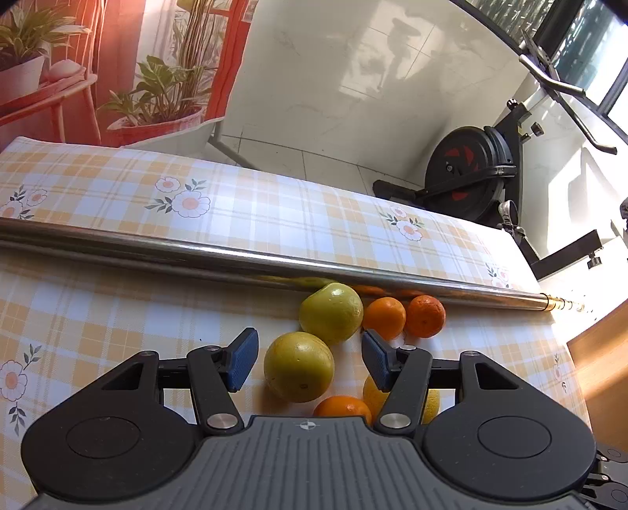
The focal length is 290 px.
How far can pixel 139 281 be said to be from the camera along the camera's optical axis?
8.01 inches

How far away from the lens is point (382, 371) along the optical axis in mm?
99

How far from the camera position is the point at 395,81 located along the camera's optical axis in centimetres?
108.0

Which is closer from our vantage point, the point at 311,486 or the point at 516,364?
the point at 311,486

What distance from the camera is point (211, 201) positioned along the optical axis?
0.284 metres

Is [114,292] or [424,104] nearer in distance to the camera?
[114,292]

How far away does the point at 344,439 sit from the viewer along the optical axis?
55 mm

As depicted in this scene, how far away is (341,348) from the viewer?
23.3 centimetres

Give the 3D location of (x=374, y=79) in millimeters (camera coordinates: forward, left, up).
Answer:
(1075, -286, 812)

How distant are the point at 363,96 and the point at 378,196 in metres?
0.470

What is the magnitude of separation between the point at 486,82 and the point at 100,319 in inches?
63.61

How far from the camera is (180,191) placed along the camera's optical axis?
0.278 meters

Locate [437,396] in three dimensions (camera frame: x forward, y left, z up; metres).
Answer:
(0.176, -0.089, -0.091)

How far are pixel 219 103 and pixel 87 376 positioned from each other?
0.994 m

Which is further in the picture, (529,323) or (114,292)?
(529,323)

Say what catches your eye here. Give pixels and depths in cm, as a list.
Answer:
- shiny metal tube (196, 257): 21.0 cm
- smooth yellow-green citrus (298, 367): 16.8 cm

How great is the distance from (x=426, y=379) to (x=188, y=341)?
16.7cm

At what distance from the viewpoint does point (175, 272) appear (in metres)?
0.208
